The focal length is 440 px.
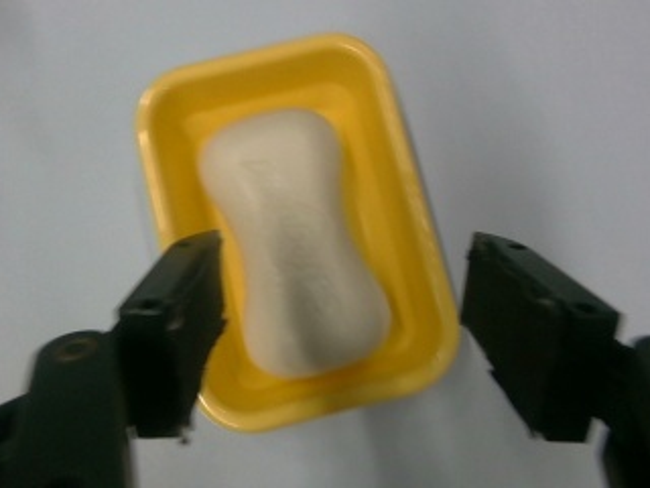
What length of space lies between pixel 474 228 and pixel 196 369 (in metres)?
0.15

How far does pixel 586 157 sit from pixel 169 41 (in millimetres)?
191

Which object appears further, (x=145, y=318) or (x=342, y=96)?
(x=342, y=96)

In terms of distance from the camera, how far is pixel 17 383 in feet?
0.57

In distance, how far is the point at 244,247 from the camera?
14.8cm

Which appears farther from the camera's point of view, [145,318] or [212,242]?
[212,242]

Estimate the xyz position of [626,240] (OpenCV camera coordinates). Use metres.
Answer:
(0.129, -0.001, 0.196)

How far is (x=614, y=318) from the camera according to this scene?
6.9cm

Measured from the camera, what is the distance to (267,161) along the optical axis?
14.5 centimetres

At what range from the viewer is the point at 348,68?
164 millimetres

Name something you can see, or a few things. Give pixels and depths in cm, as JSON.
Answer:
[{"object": "soap", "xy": [297, 275], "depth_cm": 14.3}]

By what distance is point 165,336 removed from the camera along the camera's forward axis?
0.221 ft

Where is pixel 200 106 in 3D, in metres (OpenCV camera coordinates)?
(-0.048, -0.053, 0.168)

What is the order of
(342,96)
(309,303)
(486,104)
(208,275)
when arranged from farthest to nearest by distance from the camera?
1. (486,104)
2. (342,96)
3. (309,303)
4. (208,275)

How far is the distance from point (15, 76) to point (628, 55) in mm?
274

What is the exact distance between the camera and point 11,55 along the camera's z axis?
18.7 cm

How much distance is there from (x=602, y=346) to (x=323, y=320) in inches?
3.32

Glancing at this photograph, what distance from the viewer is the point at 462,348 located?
0.19 m
